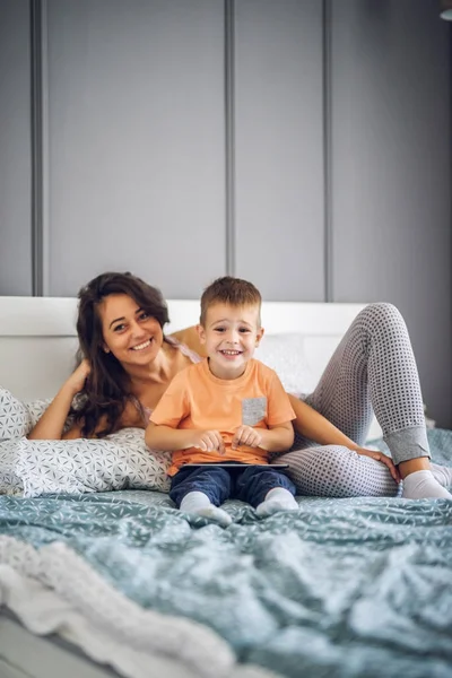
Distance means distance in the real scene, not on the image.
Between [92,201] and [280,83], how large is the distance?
1012 mm

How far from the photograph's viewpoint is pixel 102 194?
2797mm

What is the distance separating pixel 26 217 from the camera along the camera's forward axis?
262cm

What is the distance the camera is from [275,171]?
326 cm

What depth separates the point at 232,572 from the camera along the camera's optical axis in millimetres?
1174

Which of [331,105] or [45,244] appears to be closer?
[45,244]

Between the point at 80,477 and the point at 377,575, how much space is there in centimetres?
96

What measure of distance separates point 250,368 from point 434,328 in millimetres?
1931

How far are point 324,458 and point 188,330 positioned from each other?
79 cm

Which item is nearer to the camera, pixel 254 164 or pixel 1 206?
pixel 1 206

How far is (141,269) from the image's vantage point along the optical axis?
2895 mm

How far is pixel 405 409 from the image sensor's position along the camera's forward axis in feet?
6.28

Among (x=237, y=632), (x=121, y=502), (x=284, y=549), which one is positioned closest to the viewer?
(x=237, y=632)

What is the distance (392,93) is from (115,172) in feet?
4.79

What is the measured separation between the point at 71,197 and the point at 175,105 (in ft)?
1.88

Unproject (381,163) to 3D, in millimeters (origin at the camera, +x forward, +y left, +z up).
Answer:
(3594, -680, 769)

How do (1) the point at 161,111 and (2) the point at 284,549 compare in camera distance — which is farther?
(1) the point at 161,111

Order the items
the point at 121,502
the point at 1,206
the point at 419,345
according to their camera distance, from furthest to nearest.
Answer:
the point at 419,345 → the point at 1,206 → the point at 121,502

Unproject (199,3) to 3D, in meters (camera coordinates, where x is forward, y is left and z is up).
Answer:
(3.07, 0.10, 1.25)

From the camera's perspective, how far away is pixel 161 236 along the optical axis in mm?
2947

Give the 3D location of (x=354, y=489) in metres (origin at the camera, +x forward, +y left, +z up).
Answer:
(1.84, -0.29, -0.34)

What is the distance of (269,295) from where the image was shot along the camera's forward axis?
3246 millimetres

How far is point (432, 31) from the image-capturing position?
12.3 feet
